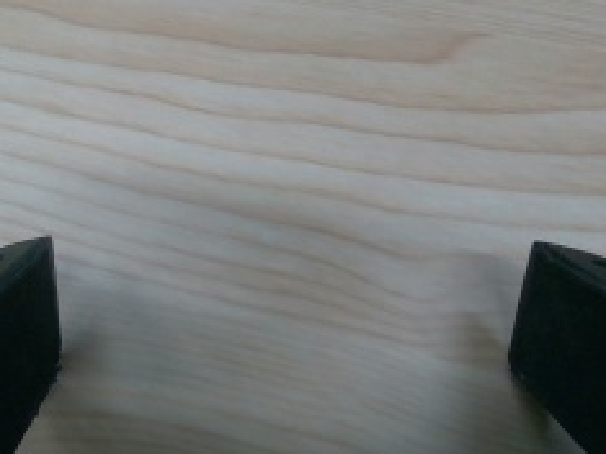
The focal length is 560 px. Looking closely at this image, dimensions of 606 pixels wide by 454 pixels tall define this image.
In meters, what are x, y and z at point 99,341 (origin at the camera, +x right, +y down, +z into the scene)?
(-0.038, 0.021, 0.099)

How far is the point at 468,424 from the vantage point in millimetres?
100

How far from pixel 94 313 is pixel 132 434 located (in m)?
0.024

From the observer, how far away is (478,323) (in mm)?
109

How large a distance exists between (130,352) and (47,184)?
0.042m

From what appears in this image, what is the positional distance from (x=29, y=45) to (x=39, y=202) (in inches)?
1.84

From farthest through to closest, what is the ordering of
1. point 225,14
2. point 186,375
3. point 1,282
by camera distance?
point 225,14
point 186,375
point 1,282

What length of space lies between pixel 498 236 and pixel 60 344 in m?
0.088

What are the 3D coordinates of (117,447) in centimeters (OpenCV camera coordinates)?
(-3.1, 3.7, 9.1)

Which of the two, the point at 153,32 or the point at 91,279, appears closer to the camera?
the point at 91,279

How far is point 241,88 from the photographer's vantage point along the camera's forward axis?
0.431 feet

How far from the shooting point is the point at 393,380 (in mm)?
102

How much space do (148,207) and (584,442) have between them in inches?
3.31

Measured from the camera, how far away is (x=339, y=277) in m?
0.110

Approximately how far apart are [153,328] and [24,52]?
7.9cm

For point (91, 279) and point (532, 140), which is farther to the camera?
point (532, 140)

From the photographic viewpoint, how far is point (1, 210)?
0.109m

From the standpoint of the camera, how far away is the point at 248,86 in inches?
5.19

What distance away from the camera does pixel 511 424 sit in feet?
0.330

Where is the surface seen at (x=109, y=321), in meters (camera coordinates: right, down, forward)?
(-0.036, 0.018, 0.101)

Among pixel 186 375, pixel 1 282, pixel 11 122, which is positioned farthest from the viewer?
pixel 11 122

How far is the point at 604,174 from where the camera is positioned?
0.129m
